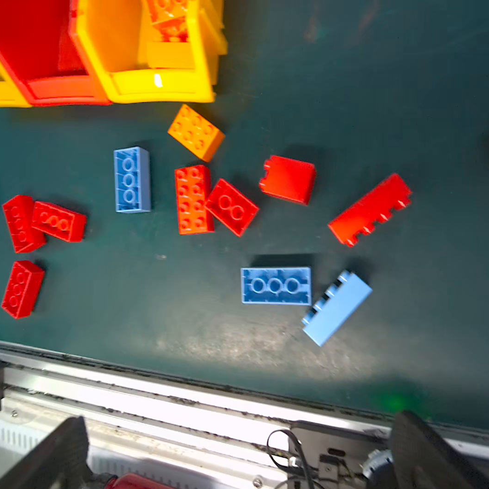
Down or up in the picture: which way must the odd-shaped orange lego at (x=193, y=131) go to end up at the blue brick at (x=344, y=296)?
down

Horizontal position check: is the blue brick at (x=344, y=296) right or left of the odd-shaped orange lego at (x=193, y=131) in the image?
right

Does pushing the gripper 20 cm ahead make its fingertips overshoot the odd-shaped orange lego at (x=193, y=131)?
no

